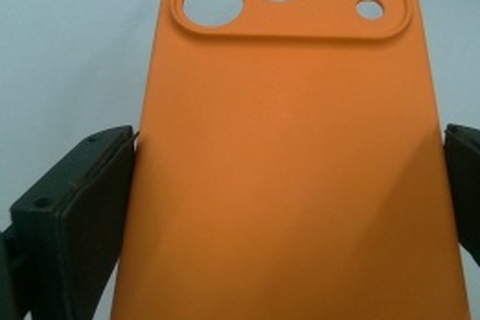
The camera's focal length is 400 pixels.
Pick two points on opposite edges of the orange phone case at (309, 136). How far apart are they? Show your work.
Real size ≈ 6.6 cm
Opposite edges: (140, 136), (440, 136)
Size in the image = 440 - 140 = 300 px
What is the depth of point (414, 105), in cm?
9.0
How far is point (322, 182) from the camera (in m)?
0.084
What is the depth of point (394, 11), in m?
0.099
